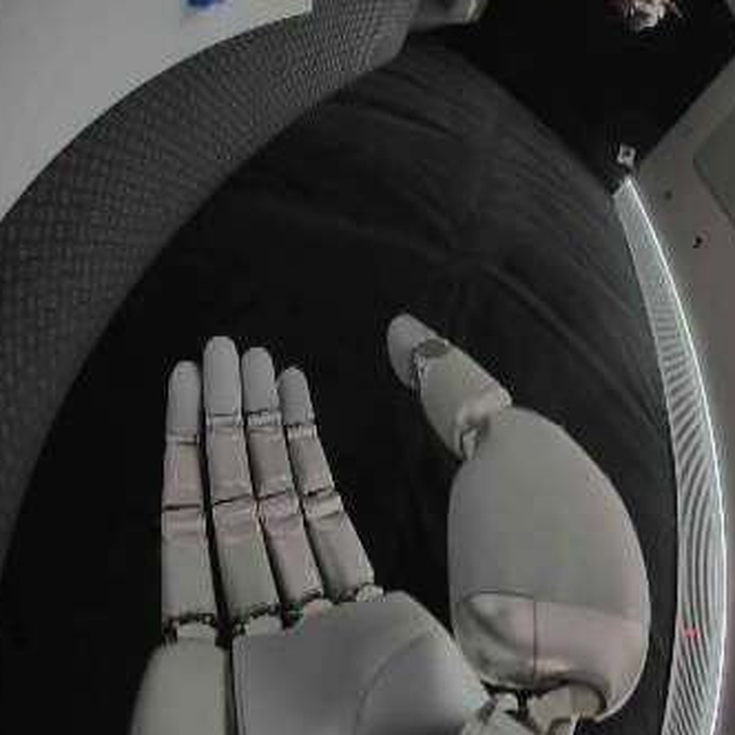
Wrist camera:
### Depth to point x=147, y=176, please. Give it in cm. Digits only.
17.5

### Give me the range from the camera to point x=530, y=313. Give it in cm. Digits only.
83.2

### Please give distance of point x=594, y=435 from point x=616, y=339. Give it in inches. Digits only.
20.1

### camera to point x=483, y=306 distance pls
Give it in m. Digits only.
0.777

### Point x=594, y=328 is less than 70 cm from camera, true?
No.

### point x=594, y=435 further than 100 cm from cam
No.

